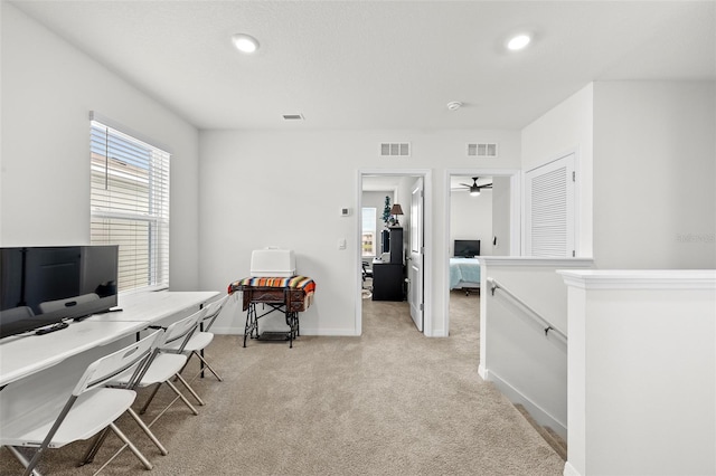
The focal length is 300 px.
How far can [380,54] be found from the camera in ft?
7.45

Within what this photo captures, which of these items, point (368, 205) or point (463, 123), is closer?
point (463, 123)

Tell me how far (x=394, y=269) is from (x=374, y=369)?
3.26 m

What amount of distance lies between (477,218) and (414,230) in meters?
4.65

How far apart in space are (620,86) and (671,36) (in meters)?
0.63

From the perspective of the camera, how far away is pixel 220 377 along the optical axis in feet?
9.07

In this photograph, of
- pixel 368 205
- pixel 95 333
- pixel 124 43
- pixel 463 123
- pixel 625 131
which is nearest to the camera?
pixel 95 333

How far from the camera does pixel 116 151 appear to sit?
8.76 feet

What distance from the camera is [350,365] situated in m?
3.05

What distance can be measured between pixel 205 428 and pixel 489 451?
1828 mm

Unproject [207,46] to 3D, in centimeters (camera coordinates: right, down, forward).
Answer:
(-109, -139, 220)

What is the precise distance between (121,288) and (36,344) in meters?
1.30

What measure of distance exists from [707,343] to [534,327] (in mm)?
1275

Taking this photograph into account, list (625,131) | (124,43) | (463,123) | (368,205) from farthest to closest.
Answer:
1. (368,205)
2. (463,123)
3. (625,131)
4. (124,43)

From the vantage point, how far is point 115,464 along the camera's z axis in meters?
1.70

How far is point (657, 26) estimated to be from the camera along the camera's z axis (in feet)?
6.43

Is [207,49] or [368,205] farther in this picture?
[368,205]

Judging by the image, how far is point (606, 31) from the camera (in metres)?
2.01

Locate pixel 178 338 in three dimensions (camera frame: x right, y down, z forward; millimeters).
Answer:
(-1240, 691, 2098)

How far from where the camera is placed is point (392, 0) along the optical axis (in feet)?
5.81

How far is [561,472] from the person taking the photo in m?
1.67

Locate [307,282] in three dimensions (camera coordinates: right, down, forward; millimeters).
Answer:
(-610, 529, 3641)

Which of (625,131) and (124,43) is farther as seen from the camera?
(625,131)
